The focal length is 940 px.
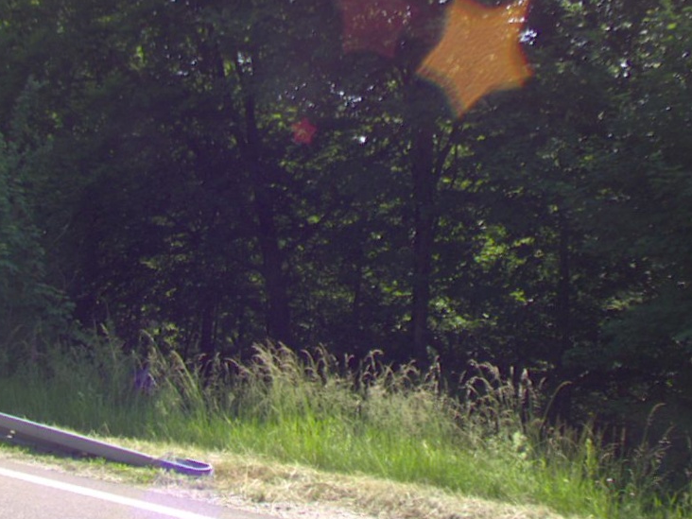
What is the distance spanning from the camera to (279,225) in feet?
87.9

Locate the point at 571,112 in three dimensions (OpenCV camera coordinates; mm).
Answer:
(3865, -2507, 17199)

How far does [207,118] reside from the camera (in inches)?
745

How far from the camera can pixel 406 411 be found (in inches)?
700

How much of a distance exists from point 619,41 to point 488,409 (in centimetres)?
674

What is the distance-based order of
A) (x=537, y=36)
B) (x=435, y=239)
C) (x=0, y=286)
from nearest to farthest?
1. (x=0, y=286)
2. (x=537, y=36)
3. (x=435, y=239)

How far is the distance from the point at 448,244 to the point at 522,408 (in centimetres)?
615

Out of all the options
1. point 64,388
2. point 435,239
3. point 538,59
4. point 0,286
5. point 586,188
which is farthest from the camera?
point 435,239

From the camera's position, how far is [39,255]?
15.6 metres

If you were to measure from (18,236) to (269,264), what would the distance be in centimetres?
1733

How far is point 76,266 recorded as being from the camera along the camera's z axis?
25.1 m

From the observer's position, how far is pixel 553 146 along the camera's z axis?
1553 centimetres

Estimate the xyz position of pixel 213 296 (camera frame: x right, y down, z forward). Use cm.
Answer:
(-353, 93, 2452)

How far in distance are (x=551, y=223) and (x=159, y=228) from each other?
12616 millimetres

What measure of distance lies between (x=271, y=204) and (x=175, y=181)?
4457mm

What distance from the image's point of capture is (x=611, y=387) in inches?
760

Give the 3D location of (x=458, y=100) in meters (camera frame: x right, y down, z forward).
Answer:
(1.86, -2.67, 16.61)

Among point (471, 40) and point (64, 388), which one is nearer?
point (64, 388)

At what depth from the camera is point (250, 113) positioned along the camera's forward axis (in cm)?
2416

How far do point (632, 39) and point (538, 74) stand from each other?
2.18 m

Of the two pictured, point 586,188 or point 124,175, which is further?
point 124,175

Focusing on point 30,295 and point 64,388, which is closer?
point 64,388

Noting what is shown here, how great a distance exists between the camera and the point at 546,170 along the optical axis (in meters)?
15.5
